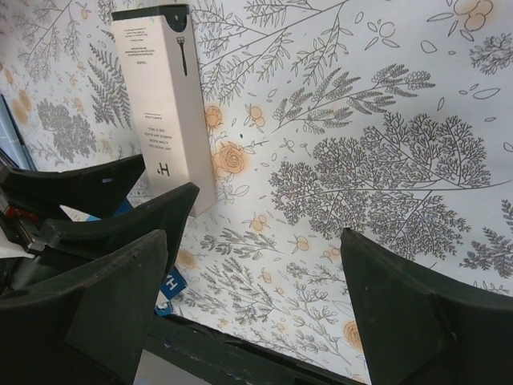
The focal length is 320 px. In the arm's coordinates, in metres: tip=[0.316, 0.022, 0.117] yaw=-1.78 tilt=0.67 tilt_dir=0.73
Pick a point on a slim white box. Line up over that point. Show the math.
Slim white box: pixel (154, 36)
Where the gripper would land: (335, 163)
Gap right in the image ≈ -0.135 m
Gap up in the image ≈ 0.083 m
Image right, in the arm's axes = (cos(yaw), sin(yaw)) = (cos(-1.78), sin(-1.78)) = (-0.208, -0.978)
Image up, in the arm's axes = (-sin(yaw), cos(yaw)) = (0.978, -0.208)
Move = gap right · image right + gap up · image up = -0.135 · (-0.208, -0.978) + 0.083 · (0.978, -0.208) = (0.109, 0.115) m
New position = tip + move = (0.316, 0.022) + (0.109, 0.115) = (0.425, 0.137) m
Distance to move = √(0.109² + 0.115²) = 0.158 m
Lined up before moving (within 0.02 m)? 0.158 ≥ 0.02, so no
